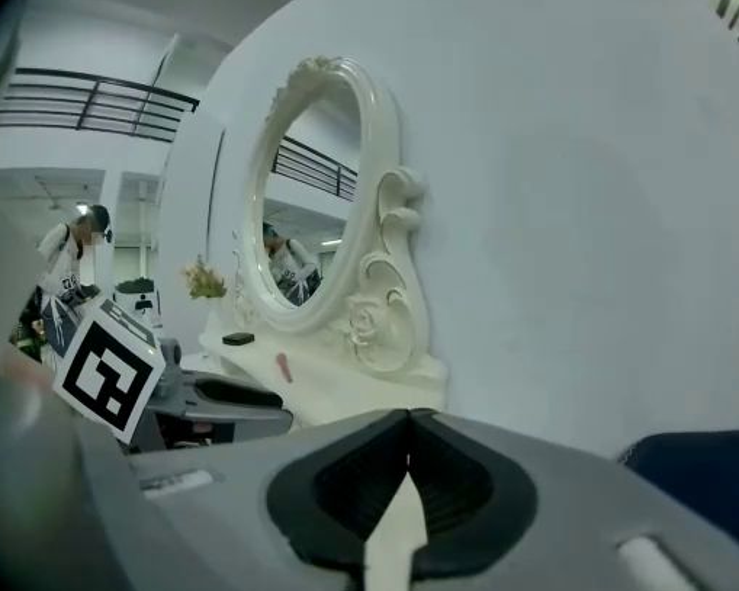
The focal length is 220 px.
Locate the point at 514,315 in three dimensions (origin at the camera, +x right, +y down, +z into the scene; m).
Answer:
(0.192, 0.028, 0.251)

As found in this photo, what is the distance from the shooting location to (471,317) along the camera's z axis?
11.34 inches

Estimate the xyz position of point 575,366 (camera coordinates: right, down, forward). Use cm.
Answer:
(26.1, 9.4, 19.9)

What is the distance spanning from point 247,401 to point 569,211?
44.7 centimetres

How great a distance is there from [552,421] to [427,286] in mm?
275

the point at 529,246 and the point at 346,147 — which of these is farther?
the point at 346,147

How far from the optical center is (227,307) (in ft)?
2.42

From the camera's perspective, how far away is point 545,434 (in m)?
0.22

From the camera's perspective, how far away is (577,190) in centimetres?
18.9

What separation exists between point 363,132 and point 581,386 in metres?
0.52

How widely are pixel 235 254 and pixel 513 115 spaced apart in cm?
79.5

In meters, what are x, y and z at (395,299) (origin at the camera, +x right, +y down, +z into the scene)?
(0.038, 0.006, 0.319)

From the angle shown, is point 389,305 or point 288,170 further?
point 288,170

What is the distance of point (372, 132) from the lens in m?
0.32

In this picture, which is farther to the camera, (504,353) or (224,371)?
(224,371)

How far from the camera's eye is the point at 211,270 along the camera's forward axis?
26.70 inches

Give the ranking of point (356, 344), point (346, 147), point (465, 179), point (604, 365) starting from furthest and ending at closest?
point (346, 147), point (356, 344), point (465, 179), point (604, 365)

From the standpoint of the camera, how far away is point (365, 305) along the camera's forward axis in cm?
34.6

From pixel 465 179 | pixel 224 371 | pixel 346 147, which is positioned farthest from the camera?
pixel 224 371

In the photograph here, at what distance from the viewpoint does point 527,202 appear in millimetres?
232

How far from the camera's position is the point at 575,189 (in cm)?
19.0

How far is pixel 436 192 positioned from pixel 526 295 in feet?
0.67

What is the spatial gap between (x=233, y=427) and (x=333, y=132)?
1.876ft
